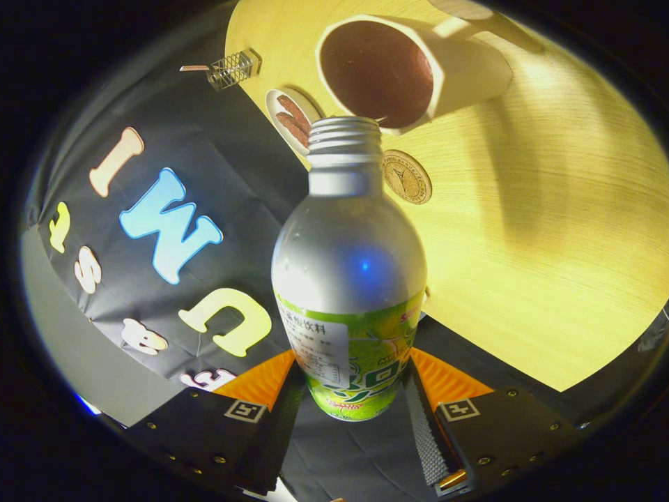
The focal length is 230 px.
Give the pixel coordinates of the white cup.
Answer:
(411, 70)

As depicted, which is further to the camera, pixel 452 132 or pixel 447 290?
pixel 447 290

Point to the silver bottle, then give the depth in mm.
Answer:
(349,279), 71 mm

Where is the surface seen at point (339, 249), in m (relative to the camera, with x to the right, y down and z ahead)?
(0.001, -0.001, 0.072)

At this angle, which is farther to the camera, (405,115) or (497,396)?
(405,115)

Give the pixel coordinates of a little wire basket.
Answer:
(232,69)

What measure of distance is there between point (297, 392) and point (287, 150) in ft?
2.359

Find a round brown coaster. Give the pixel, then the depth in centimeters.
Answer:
(405, 177), 30.2 centimeters

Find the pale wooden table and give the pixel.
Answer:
(564,264)

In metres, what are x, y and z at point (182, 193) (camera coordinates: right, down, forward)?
(-0.496, -0.216, 0.597)

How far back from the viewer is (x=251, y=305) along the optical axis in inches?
29.36

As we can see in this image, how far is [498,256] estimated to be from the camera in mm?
252

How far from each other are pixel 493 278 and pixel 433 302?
29.4 centimetres

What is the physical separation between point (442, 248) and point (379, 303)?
33.8cm

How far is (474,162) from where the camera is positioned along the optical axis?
188 mm

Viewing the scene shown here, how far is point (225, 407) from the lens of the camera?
0.063 m

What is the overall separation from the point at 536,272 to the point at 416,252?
0.251 metres

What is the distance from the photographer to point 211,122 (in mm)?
551

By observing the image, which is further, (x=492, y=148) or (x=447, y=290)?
(x=447, y=290)

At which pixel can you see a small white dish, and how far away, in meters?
(290, 118), 0.385 meters

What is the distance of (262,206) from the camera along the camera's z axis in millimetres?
679

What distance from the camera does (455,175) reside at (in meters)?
0.227

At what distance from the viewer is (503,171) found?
165 mm
